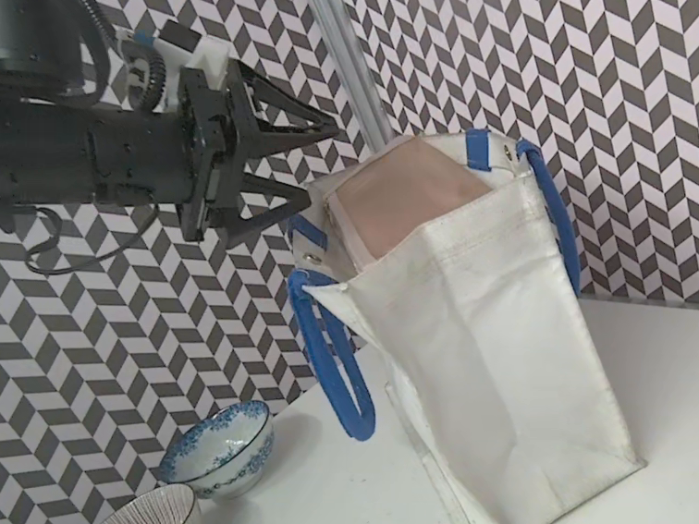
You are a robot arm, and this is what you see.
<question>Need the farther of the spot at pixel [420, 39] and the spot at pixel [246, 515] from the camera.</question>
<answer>the spot at pixel [420, 39]</answer>
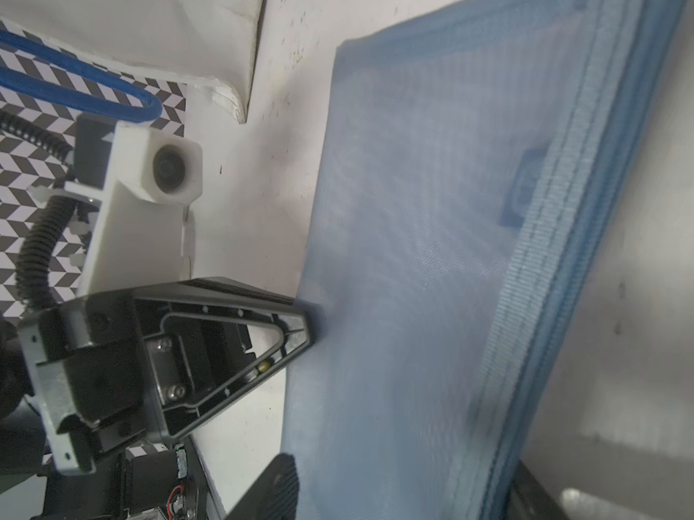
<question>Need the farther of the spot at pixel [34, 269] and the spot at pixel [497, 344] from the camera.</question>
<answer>the spot at pixel [34, 269]</answer>
